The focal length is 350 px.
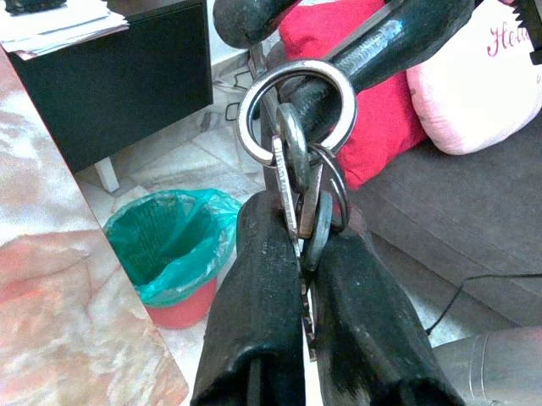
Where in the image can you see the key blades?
(290,203)

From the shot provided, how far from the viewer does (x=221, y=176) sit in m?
1.185

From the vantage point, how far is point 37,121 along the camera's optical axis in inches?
7.30

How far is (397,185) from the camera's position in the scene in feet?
2.284

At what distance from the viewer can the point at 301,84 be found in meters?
0.089

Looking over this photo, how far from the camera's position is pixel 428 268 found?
2.445 feet

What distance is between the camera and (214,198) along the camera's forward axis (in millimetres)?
774

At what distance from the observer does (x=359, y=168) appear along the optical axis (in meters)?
0.654

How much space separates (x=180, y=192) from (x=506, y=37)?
71.1cm

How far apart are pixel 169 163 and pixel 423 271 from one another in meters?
0.885

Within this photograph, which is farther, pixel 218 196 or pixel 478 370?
pixel 218 196

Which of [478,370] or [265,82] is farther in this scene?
[478,370]

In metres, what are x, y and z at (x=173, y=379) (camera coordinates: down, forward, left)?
(0.247, 0.480, 0.140)

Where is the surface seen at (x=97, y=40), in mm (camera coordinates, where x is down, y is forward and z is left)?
(-347, 702, 364)

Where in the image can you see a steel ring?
(297, 111)

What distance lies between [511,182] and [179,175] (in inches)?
37.19

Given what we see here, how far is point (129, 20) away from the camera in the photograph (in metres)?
0.748

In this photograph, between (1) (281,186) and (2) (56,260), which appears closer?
(1) (281,186)

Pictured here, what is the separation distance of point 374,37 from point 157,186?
3.659 ft
